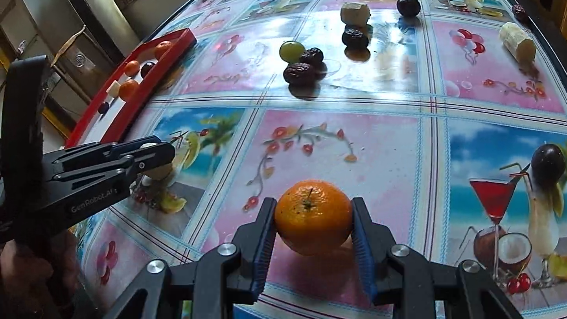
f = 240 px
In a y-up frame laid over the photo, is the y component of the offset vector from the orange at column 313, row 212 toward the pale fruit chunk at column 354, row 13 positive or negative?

Positive

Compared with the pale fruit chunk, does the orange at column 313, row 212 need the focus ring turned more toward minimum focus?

Yes

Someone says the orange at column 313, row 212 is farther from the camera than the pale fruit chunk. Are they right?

No

